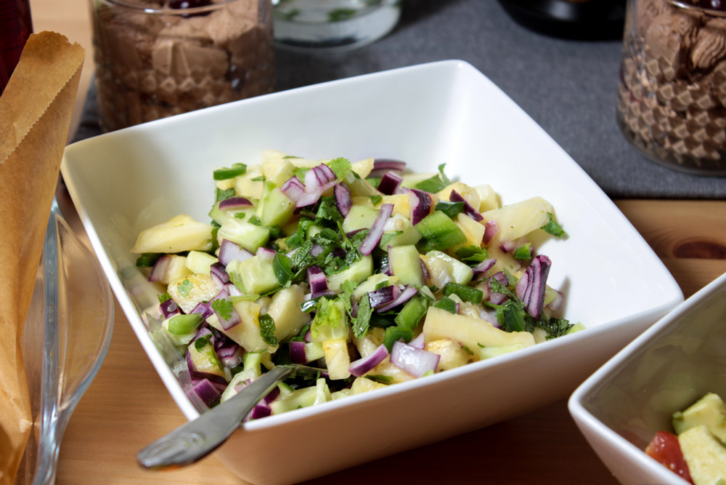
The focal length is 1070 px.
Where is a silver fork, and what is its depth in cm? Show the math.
Position in the image: (215, 422)
Endpoints: (145, 467), (306, 366)
Size in the image = √((306 − 145)² + (467 − 366)²) = 190 px
Real size ≈ 6.6 cm
Depth = focal length × real size ÷ size in the image = 1070 × 6.6 ÷ 190 = 37.2 cm
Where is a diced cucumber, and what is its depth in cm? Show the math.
Position in the image: (446, 269)
Endpoints: (421, 258), (470, 279)
Size in the image = √((470 − 421)² + (279 − 258)²) = 53 px
Real size ≈ 2.4 cm
Depth = focal length × real size ÷ size in the image = 1070 × 2.4 ÷ 53 = 48.5 cm
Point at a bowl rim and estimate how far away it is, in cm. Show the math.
Position in the image: (409, 386)
Endpoints: (104, 268), (653, 255)
Size in the image = √((653 − 104)² + (268 − 255)²) = 549 px
Real size ≈ 21.5 cm
Depth = focal length × real size ÷ size in the image = 1070 × 21.5 ÷ 549 = 41.9 cm
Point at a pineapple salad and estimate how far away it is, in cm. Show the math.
Position in the image: (349, 278)
Endpoints: (149, 278), (549, 270)
Size in the image = √((549 − 149)² + (278 − 270)²) = 400 px
Real size ≈ 17.8 cm
Depth = focal length × real size ÷ size in the image = 1070 × 17.8 ÷ 400 = 47.6 cm
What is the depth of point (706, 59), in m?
0.562
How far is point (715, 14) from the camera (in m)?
0.549
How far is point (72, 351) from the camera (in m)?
0.450
